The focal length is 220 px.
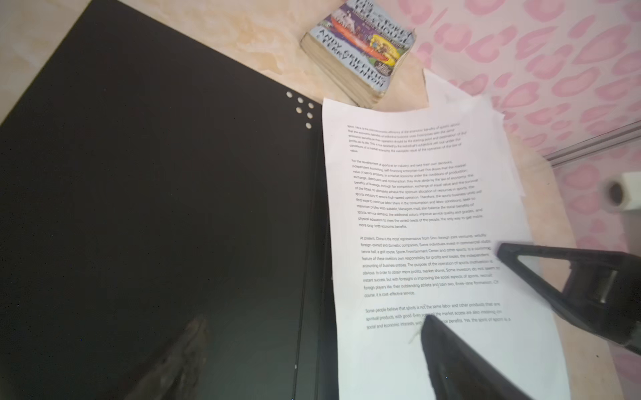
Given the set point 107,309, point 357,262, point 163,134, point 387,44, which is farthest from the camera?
point 387,44

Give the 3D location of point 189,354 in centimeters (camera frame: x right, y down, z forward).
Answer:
(-4.5, 5.3, 8.1)

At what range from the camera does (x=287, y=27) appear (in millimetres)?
311

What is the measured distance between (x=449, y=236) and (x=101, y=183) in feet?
1.06

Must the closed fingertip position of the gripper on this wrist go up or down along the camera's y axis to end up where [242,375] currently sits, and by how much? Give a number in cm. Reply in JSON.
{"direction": "down", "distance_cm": 7.4}

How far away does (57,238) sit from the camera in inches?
5.71

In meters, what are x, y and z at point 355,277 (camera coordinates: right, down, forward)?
(0.041, 0.076, 0.230)

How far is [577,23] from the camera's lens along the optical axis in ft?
1.36

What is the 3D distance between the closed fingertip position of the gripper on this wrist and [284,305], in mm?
113

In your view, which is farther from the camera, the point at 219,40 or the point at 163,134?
the point at 219,40

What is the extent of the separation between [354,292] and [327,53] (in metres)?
0.28

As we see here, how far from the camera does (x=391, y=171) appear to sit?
27.9 centimetres

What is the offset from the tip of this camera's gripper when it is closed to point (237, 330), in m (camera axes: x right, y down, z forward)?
(-0.059, 0.046, 0.082)

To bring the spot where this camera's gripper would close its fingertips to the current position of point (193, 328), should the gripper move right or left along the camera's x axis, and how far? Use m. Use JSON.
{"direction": "left", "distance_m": 0.045}

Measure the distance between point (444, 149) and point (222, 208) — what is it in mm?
267

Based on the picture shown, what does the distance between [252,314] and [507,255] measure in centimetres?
25.5

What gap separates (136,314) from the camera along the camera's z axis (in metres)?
0.15

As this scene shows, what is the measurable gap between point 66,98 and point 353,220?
26.0 cm

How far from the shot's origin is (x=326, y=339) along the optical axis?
0.21m

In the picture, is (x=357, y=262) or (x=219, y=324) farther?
(x=357, y=262)

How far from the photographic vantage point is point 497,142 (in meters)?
0.28

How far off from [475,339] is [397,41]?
41.0cm

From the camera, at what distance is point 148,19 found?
0.22 metres

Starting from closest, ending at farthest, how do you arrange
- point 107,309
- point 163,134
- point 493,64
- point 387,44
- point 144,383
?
point 144,383 → point 107,309 → point 163,134 → point 387,44 → point 493,64

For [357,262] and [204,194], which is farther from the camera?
[357,262]

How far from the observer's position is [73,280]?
5.63 inches

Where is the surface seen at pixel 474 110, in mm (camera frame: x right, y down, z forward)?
(213, -110, 298)
